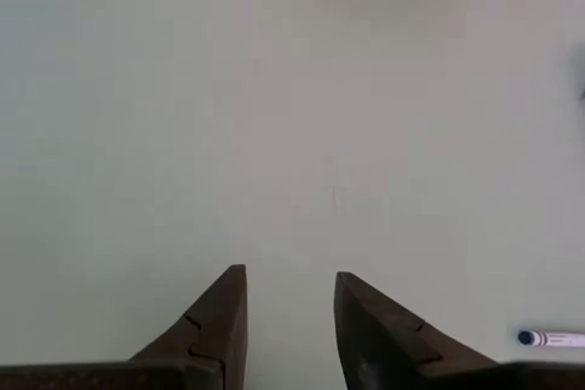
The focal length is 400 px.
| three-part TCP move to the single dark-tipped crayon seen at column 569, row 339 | Right by 19.3 centimetres; down by 10.5 centimetres; forward by 11.7 centimetres |
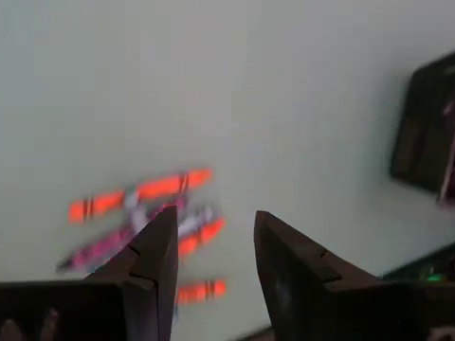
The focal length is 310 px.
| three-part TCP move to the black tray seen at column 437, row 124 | Right by 15.8 centimetres; up by 1.4 centimetres; forward by 10.7 centimetres |
